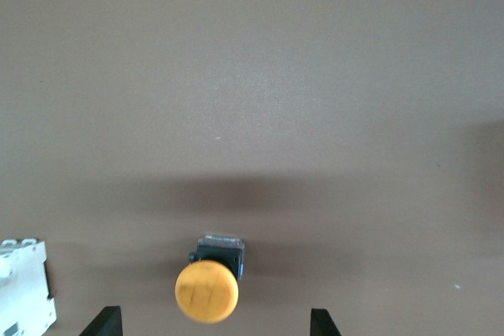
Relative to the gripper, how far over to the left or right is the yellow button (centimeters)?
1.0 left
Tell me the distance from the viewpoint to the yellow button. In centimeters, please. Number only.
19.5
